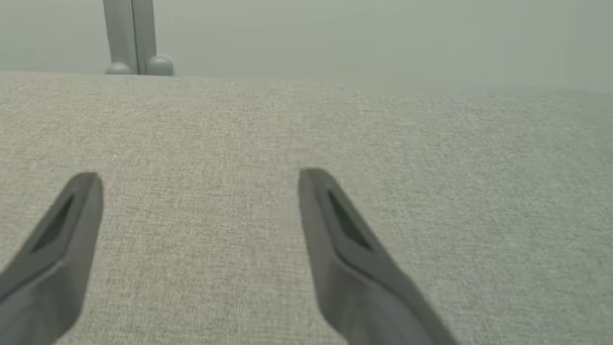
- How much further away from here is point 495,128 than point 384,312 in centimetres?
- 27.8 cm
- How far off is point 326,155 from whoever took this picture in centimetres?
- 30.3 cm
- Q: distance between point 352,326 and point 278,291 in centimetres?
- 13.8 cm
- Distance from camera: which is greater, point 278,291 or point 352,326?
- point 278,291
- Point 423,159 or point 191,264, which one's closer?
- point 191,264
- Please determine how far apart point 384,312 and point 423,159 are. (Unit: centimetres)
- 24.4 cm
